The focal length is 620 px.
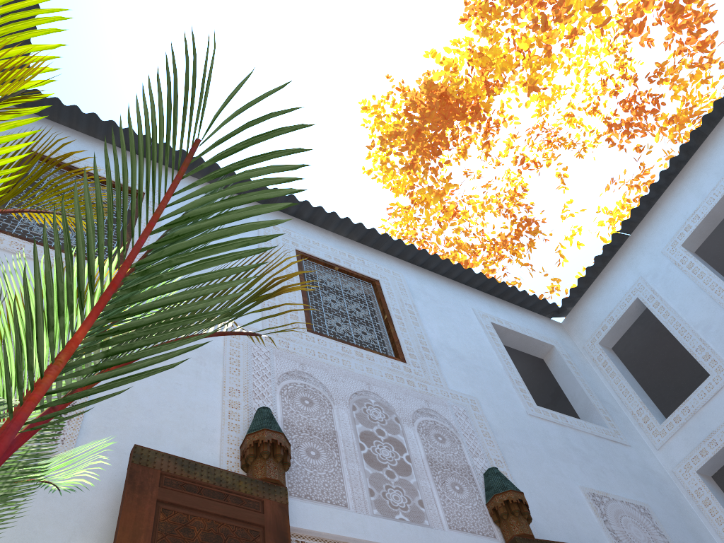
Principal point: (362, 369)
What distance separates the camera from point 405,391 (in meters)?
3.40

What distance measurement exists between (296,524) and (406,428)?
1.00 meters

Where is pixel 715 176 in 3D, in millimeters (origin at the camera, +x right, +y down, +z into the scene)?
(2574, -1403, 4505)

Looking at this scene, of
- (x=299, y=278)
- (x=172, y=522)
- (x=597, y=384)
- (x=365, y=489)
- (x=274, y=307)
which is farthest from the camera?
(x=597, y=384)

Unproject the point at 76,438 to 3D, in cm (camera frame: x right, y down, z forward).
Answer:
(-99, 24, 213)

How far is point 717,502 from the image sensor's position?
12.5ft

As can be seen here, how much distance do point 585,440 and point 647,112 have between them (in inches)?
316

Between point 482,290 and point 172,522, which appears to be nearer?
point 172,522

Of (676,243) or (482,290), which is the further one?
(482,290)

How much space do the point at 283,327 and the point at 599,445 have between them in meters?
2.21

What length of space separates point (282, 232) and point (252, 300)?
3.17 m

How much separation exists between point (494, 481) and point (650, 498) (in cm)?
139

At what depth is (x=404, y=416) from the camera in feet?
10.5

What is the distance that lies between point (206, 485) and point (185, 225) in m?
1.14

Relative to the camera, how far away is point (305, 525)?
2298 mm

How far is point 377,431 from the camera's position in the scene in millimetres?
2986

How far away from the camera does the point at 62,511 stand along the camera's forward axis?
6.27ft

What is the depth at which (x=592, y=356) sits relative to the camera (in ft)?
16.7

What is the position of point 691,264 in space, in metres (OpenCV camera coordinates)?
(2.38, -0.76, 4.48)

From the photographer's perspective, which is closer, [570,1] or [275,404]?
[275,404]

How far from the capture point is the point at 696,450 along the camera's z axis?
404 cm

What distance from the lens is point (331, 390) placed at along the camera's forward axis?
10.1ft

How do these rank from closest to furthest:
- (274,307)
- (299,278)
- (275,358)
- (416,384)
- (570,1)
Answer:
(274,307) → (275,358) → (416,384) → (299,278) → (570,1)
